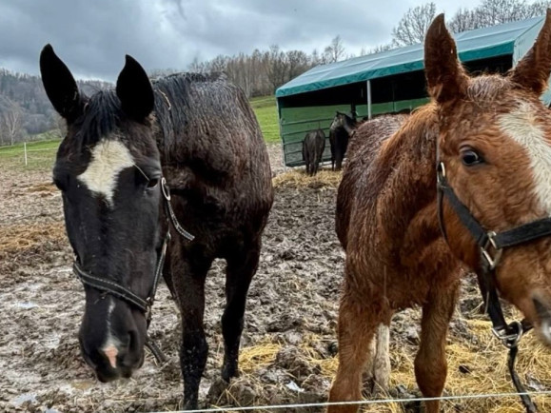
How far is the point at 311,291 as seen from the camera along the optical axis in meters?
4.83

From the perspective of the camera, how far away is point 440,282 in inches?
89.0

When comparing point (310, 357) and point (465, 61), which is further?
point (465, 61)

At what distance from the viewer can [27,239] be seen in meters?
7.99

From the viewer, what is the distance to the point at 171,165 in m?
2.33

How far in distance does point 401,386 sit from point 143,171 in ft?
7.73

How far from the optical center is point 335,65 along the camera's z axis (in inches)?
753

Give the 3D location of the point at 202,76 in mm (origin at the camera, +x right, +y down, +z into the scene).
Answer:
(-512, -909, 3071)

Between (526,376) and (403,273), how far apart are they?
5.70ft

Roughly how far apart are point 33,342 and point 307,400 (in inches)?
112

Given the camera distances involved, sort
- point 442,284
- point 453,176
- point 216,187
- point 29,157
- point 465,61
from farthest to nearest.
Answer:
point 29,157
point 465,61
point 216,187
point 442,284
point 453,176

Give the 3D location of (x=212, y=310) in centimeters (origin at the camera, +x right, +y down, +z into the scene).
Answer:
(-67, 111, 466)

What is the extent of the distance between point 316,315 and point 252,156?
6.24 ft

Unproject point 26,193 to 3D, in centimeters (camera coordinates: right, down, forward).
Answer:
(-828, -43, 1476)

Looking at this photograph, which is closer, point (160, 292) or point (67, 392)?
point (67, 392)

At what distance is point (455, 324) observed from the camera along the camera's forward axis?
3810 mm

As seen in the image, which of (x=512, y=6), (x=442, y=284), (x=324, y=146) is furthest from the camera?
(x=512, y=6)

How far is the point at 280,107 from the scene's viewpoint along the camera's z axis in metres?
17.1

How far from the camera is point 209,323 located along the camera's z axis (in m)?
4.35

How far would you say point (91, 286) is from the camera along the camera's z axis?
5.37ft

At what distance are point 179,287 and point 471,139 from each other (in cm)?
215

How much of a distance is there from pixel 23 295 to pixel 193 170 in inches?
162
